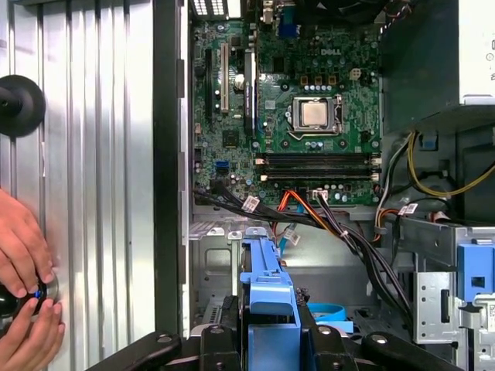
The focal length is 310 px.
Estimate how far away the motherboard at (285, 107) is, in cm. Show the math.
Physical span: about 24.3 cm
Edges: (193, 107), (378, 107)
Span in the image = 378 - 193 = 185 px
Depth = focal length * physical span / span in the image = 310 * 24.3 / 185 = 40.7 cm
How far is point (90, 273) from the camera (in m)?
0.421
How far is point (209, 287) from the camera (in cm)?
41.3
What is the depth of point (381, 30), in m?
0.398
